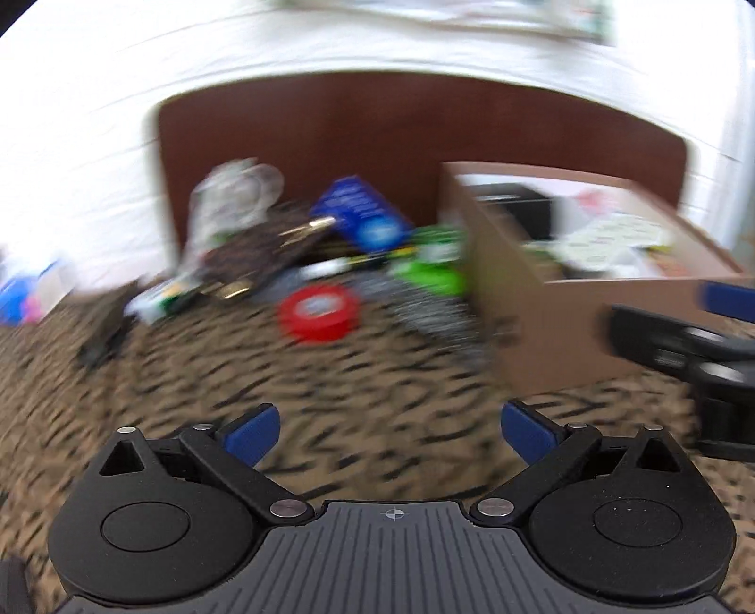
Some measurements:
lens-to-red tape roll distance: 329 mm.
the red tape roll width (real): 75 mm.
depth reading for the tan cardboard box: 216 mm.
